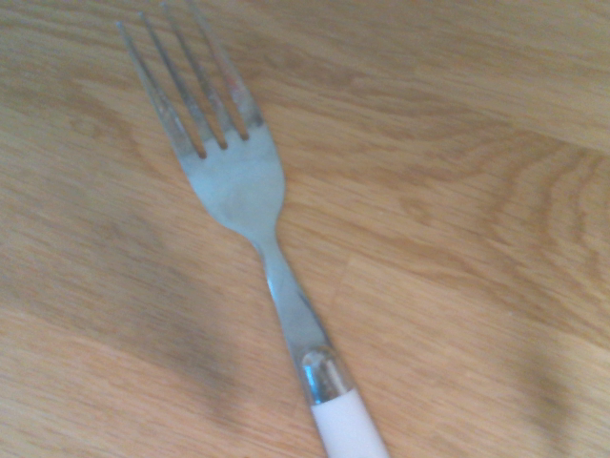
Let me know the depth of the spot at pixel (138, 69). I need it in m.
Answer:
Roughly 0.168m from the viewpoint.
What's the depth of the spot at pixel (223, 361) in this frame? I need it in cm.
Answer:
It's roughly 16.1cm from the lens.
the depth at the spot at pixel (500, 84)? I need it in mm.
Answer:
163mm from the camera.
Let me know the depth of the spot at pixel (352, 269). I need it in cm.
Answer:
It's roughly 16.1cm from the lens.
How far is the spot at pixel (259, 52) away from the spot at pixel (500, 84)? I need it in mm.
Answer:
69mm
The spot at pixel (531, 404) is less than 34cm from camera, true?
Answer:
Yes.
